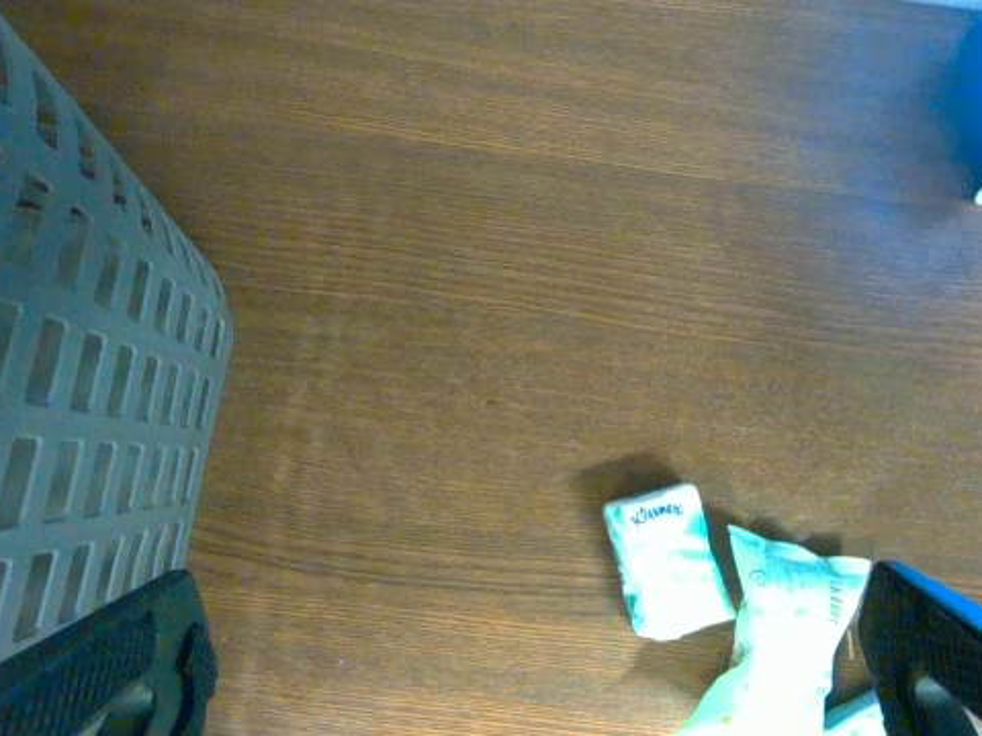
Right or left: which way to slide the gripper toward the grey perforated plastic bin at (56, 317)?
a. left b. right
a
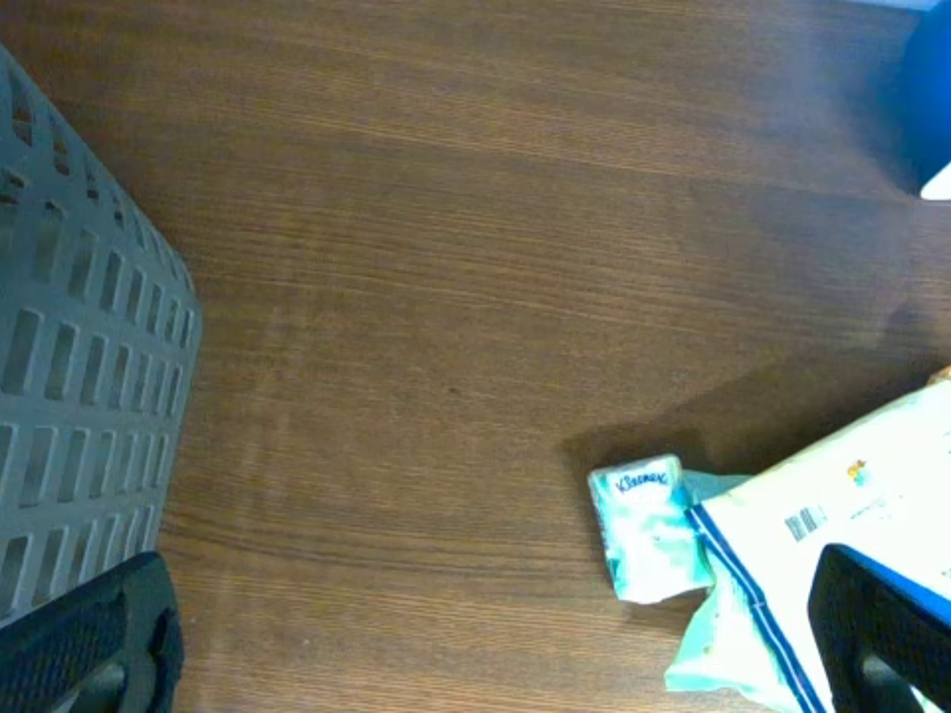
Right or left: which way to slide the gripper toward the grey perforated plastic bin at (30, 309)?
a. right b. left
b
